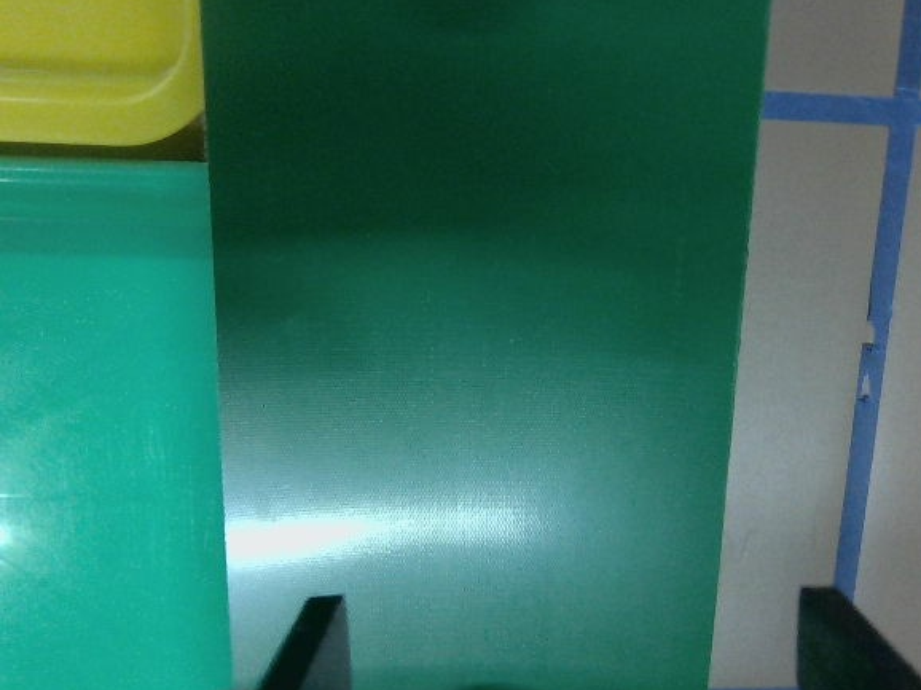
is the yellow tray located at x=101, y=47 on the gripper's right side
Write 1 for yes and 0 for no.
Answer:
0
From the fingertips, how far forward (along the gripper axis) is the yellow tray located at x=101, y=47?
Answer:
11.0 centimeters more.
